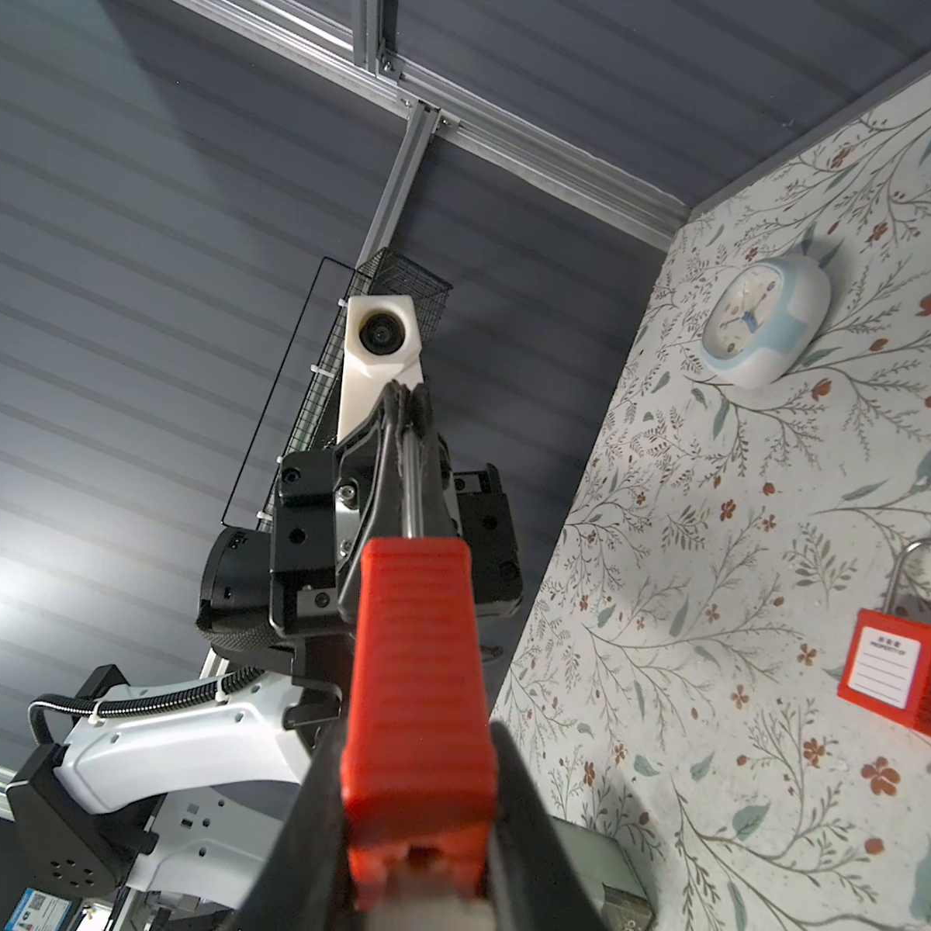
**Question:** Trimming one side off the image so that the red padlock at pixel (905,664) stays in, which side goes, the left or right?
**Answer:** left

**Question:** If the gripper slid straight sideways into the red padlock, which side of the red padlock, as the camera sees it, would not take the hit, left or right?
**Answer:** right

